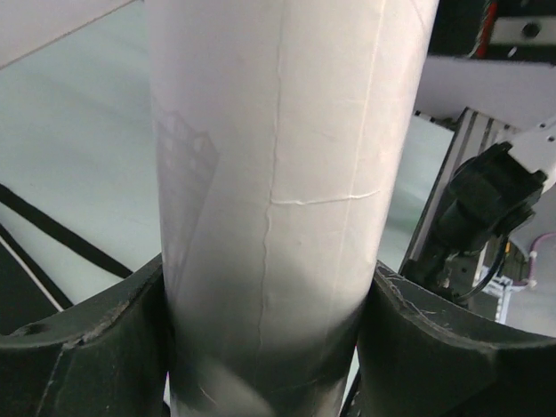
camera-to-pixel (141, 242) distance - 46.5 cm
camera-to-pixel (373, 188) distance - 7.9 cm
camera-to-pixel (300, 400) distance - 10.0 cm
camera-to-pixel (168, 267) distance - 9.4 cm
